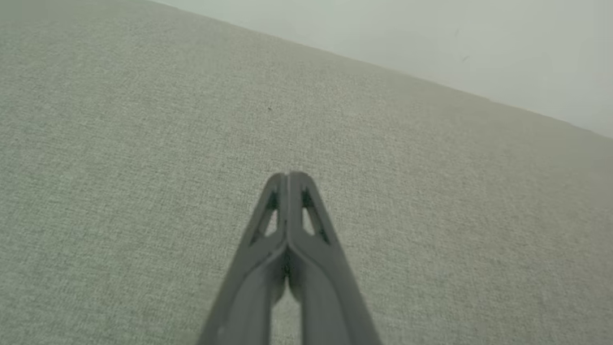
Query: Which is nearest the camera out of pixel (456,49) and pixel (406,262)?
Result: Pixel (406,262).
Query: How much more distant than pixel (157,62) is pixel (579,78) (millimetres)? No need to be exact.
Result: Around 357 millimetres.
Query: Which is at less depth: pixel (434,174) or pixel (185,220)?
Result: Pixel (185,220).
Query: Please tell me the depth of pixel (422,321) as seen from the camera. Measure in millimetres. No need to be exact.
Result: Around 194 millimetres.
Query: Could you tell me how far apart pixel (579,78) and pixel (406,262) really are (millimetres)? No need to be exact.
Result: Around 616 millimetres.
